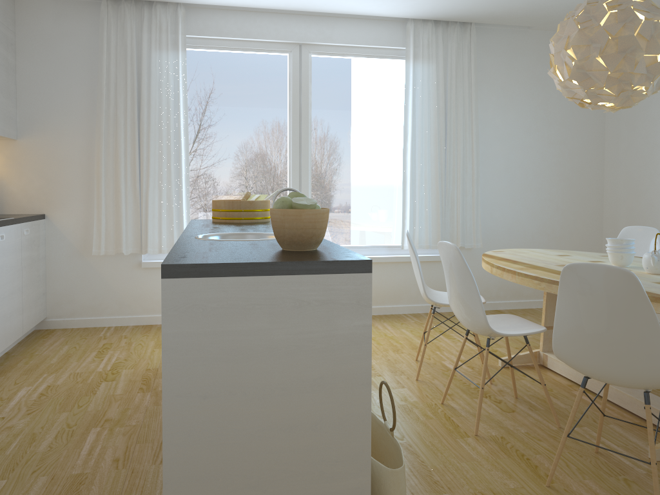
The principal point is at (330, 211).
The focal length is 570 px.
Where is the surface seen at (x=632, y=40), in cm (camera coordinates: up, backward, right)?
(84, -279, 148)

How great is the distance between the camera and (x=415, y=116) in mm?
5264

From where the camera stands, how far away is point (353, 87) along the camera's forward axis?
5253mm

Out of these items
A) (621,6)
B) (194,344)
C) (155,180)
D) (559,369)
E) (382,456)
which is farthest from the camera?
(155,180)

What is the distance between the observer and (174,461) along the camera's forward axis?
1.59 m

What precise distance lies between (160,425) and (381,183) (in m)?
3.15

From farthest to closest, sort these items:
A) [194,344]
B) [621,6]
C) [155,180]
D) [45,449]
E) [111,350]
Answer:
[155,180], [111,350], [621,6], [45,449], [194,344]

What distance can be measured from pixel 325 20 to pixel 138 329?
3105mm

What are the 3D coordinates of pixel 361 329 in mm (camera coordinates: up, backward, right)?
(-349, -1687, 92)

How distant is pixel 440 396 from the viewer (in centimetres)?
320

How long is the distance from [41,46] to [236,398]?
4099mm

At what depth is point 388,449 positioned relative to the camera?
202 centimetres

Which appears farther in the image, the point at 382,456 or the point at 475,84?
the point at 475,84

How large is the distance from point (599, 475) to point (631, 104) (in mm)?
1852

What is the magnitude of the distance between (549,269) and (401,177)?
94.7 inches

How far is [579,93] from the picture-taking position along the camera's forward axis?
306 cm

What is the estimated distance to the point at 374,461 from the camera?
5.83ft

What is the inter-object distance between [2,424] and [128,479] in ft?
3.15

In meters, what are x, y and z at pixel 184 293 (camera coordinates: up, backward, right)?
(-0.23, -1.58, -0.40)

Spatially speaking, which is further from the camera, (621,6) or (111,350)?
(111,350)

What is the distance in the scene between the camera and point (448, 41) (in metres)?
5.27

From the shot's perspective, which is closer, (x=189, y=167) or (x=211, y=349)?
(x=211, y=349)

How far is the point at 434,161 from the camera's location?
5241mm
